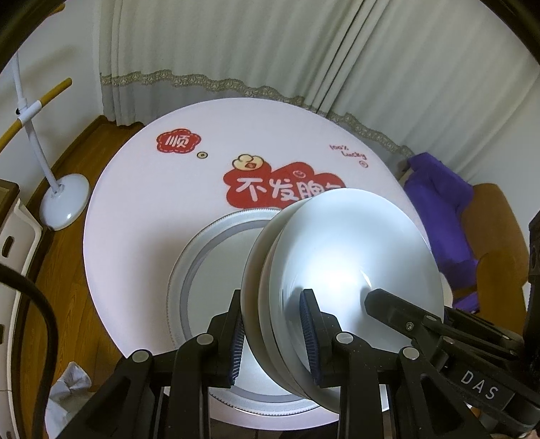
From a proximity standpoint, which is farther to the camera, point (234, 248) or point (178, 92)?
point (178, 92)

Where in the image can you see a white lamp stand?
(62,205)

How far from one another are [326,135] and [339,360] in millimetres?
487

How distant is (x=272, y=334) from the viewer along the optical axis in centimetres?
9.0

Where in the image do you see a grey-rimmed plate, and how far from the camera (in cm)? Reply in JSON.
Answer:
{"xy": [196, 266], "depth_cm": 22.9}

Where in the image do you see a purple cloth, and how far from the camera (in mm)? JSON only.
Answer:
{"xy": [440, 205], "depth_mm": 1144}

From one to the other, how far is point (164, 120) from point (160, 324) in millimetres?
358

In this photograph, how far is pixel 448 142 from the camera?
1046 millimetres

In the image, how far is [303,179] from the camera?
36.5 cm

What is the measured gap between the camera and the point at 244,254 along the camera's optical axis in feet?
0.85

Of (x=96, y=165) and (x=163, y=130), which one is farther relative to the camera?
(x=96, y=165)

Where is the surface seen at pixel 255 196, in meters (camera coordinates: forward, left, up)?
(0.317, 0.021, 0.033)

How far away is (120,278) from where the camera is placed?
0.21 meters

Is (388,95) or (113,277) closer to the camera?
(113,277)

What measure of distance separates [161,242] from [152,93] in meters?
1.33

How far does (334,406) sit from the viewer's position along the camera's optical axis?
2.78 inches

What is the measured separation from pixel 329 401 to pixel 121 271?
246 millimetres

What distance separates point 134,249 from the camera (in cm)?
22.9

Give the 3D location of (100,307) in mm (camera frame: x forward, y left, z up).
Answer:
(182, 195, -95)

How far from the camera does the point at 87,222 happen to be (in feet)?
0.75

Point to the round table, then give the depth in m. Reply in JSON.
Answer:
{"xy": [129, 212], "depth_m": 0.252}
